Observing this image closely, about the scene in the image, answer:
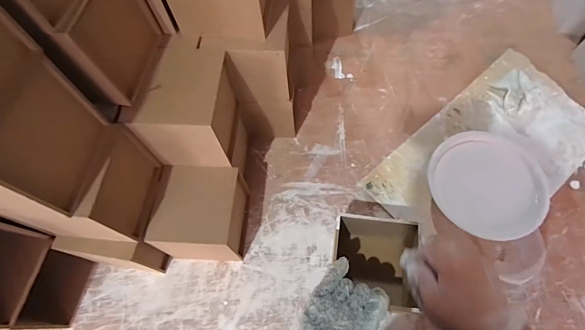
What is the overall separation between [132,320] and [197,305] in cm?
9.8

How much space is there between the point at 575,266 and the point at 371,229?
310mm

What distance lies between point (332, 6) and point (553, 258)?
567 millimetres

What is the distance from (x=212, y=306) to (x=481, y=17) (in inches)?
30.24

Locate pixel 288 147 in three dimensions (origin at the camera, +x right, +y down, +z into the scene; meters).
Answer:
(-0.006, -0.032, 0.620)

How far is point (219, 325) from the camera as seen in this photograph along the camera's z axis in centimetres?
50.7

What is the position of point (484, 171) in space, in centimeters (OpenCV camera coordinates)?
(30.2, 1.0, 52.3)

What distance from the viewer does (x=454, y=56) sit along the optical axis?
2.246ft

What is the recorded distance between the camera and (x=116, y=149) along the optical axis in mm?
408

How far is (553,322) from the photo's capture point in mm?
471

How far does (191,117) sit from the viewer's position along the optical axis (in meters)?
0.393

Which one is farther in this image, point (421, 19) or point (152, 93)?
point (421, 19)

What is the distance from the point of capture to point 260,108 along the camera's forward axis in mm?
549

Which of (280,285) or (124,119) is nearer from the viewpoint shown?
(124,119)

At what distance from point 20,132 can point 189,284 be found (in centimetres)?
32.4

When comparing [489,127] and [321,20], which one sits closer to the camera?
[489,127]

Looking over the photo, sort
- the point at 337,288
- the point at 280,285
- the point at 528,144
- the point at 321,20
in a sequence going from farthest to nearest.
1. the point at 321,20
2. the point at 528,144
3. the point at 280,285
4. the point at 337,288

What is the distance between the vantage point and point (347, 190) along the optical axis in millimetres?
580

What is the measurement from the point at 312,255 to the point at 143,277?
0.867ft

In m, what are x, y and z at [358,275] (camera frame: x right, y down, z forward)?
(0.101, 0.168, 0.513)

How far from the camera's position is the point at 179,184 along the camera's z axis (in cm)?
49.8

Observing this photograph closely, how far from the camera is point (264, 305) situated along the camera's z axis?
1.682 feet

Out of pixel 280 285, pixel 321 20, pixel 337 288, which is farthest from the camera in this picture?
pixel 321 20
